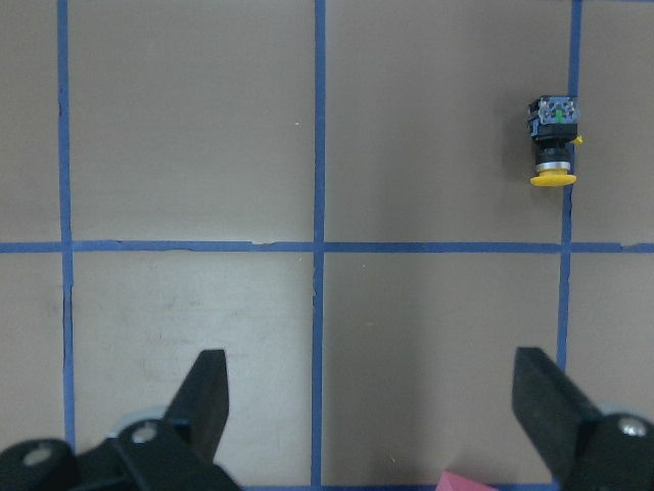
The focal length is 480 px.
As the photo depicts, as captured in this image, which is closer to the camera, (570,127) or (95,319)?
(570,127)

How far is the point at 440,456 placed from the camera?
1.539 feet

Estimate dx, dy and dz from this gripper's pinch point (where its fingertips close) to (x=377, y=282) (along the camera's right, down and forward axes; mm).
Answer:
(29, -2, 299)

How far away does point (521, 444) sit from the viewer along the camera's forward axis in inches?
18.51

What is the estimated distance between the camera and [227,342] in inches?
18.06

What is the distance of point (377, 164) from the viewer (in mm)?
452

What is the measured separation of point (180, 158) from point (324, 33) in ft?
0.58

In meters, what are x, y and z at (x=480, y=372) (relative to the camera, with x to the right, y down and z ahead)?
(0.142, 0.125, 0.466)

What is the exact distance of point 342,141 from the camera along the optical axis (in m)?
0.45

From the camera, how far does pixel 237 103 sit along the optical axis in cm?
44.6

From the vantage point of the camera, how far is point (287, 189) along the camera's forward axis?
1.482ft

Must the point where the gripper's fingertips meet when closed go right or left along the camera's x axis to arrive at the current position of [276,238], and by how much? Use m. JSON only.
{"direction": "left", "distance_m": 0.067}

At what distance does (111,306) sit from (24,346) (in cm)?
9.3

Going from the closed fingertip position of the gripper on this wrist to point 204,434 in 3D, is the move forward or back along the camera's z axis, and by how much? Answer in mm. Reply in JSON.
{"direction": "back", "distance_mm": 38}

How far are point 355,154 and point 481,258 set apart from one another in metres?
0.16

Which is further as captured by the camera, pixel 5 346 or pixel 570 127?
pixel 5 346

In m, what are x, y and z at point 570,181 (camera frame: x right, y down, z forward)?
(0.213, -0.057, 0.432)

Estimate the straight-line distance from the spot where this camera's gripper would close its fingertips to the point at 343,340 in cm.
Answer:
30.7

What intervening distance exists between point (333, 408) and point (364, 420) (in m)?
0.03

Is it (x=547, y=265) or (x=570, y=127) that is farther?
(x=547, y=265)

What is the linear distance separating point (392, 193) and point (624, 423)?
365 millimetres

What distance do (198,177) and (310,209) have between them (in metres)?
0.11

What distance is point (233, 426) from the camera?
1.520 feet

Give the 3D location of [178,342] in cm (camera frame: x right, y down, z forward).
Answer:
(-15.0, 9.4, 45.7)

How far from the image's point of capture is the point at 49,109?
17.41 inches
